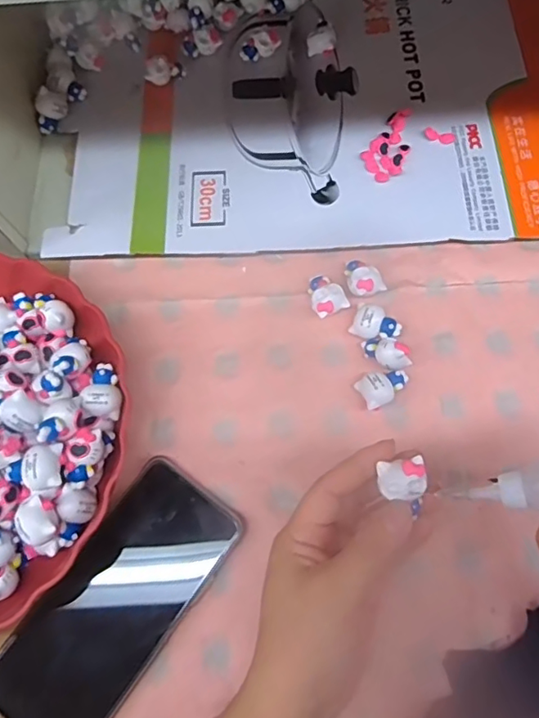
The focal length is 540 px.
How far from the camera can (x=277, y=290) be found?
0.408m

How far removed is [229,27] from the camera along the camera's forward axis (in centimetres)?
45.3

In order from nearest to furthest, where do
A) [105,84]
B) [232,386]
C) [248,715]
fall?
[248,715] < [232,386] < [105,84]

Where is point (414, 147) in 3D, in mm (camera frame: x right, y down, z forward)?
(117, -171, 418)

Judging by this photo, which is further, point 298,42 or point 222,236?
point 298,42

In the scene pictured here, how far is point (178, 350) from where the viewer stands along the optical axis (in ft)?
1.324

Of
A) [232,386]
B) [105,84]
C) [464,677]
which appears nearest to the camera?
[464,677]

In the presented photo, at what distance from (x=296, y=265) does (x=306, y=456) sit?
14.3 cm

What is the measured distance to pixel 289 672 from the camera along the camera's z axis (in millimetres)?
269

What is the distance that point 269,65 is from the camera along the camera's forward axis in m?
0.454

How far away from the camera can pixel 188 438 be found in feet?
1.255

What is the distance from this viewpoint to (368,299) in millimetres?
393

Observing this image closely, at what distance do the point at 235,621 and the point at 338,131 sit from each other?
36.8cm

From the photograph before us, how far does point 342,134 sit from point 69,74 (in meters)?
0.234

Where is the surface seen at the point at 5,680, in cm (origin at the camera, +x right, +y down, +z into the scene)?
(-15.4, 18.6, 34.1)

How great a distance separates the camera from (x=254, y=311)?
1.333 feet

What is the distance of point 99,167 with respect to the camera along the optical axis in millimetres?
431

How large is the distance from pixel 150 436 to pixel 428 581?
203 millimetres

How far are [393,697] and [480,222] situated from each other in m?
0.321

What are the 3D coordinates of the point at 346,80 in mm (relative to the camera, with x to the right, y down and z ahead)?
(67, -243, 449)

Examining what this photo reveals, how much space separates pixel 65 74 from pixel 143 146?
91mm

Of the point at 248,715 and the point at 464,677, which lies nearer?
the point at 248,715
